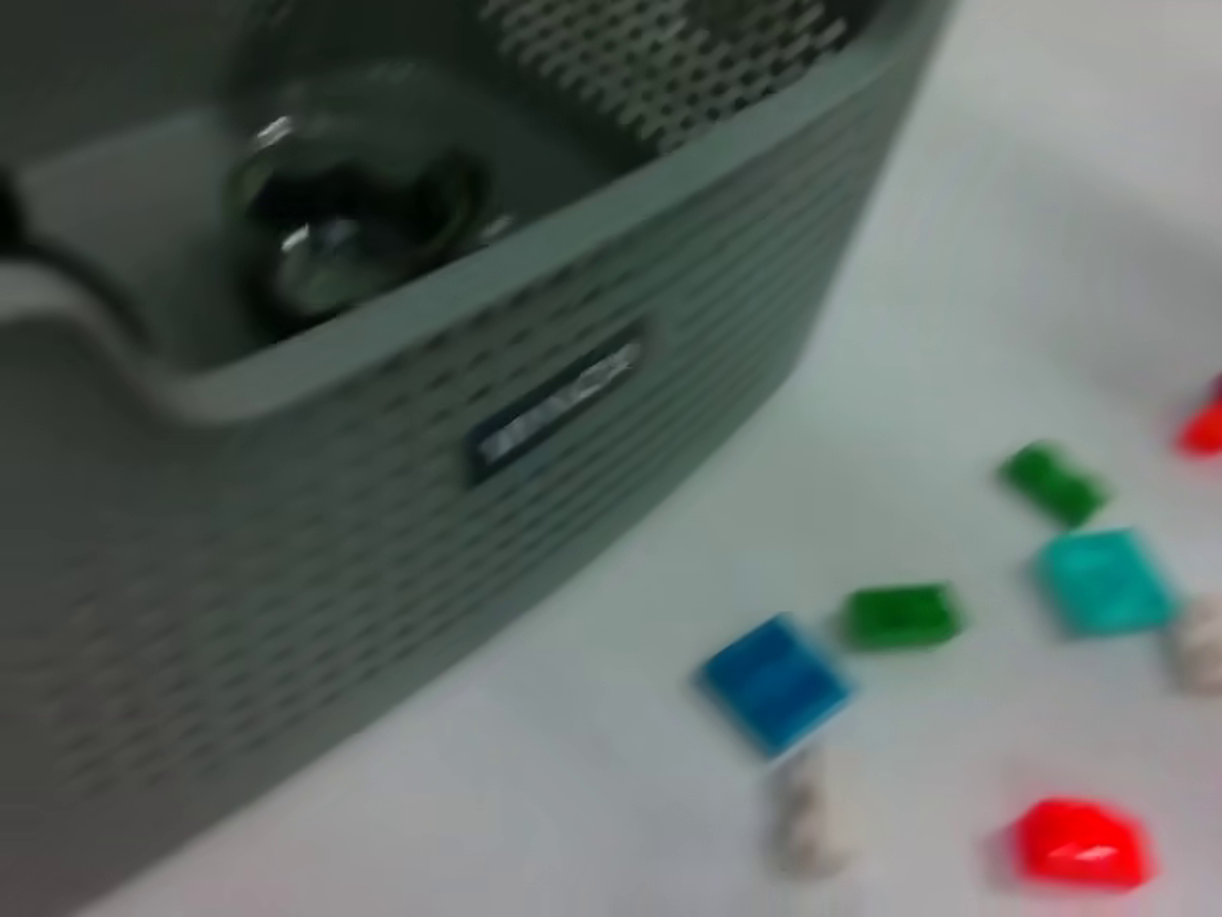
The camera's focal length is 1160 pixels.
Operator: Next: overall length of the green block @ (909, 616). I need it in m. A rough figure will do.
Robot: It's 0.03 m long.
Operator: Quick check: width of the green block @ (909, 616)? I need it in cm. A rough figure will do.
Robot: Somewhere near 2 cm.
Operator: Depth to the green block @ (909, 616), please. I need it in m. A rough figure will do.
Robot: Depth: 0.35 m.
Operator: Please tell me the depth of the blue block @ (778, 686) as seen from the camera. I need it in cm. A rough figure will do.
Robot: Roughly 33 cm from the viewpoint.
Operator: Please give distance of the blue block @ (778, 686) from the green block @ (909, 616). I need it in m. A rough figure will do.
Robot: They're about 0.05 m apart.
